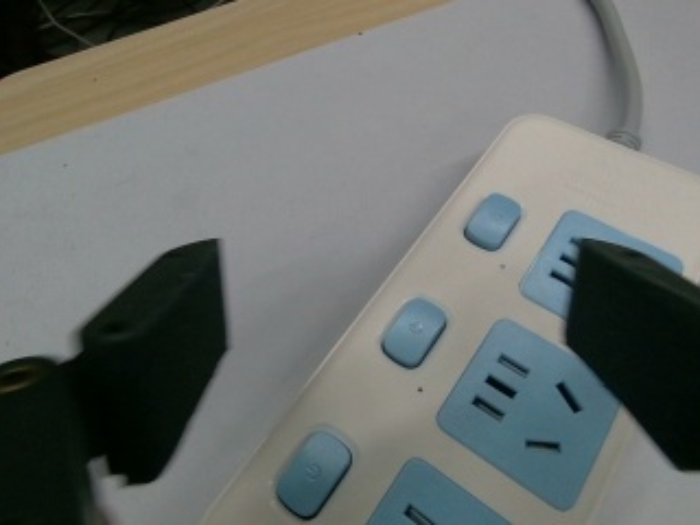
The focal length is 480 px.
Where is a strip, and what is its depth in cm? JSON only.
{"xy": [558, 165], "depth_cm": 14.6}
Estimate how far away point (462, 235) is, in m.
0.137
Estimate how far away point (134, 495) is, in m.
0.136
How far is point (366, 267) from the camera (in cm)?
16.8
